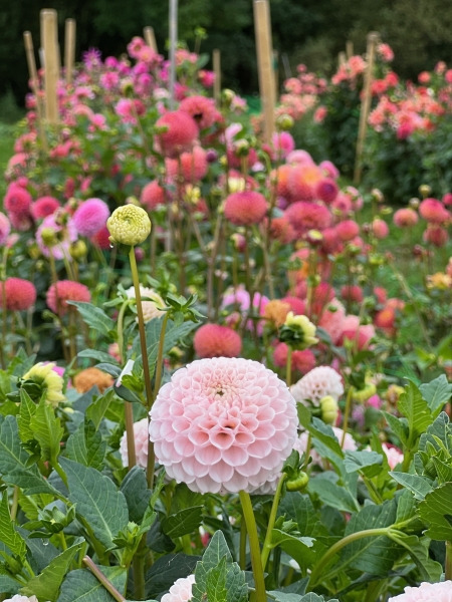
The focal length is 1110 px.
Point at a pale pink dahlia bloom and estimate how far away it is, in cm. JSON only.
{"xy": [223, 424], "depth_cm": 76.3}
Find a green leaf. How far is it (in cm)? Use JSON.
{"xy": [96, 501], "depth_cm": 78.9}
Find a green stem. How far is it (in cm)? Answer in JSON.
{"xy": [271, 522], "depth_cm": 79.2}
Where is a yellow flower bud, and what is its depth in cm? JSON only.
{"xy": [129, 225], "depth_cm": 79.9}
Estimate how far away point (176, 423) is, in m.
0.770
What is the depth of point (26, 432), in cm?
82.5
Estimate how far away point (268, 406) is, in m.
0.780
